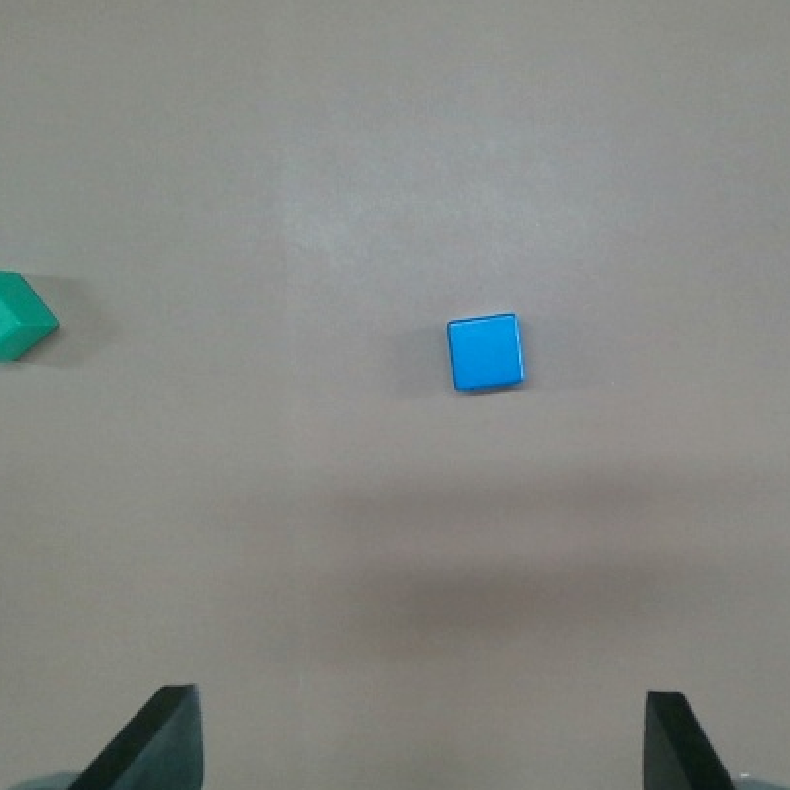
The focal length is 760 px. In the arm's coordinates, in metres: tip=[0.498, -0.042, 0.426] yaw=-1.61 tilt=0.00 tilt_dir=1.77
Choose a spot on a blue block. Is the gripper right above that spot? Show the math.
Blue block: pixel (484, 346)
Where the gripper would land: (462, 444)
Gap right in the image ≈ 0.017 m
Gap up in the image ≈ 0.076 m
Image right, in the arm's axes = (cos(yaw), sin(yaw)) = (cos(-1.61), sin(-1.61)) = (-0.039, -0.999)
Image up, in the arm's axes = (-sin(yaw), cos(yaw)) = (0.999, -0.039)
Move = gap right × image right + gap up × image up = 0.017 × (-0.039, -0.999) + 0.076 × (0.999, -0.039) = (0.075, -0.020) m
Target = tip + move = (0.498, -0.042) + (0.075, -0.020) = (0.573, -0.062) m
Distance to move = √(0.075² + (-0.020)²) = 0.078 m
Lined up (within 0.02 m)? 0.078 ≥ 0.02, so no
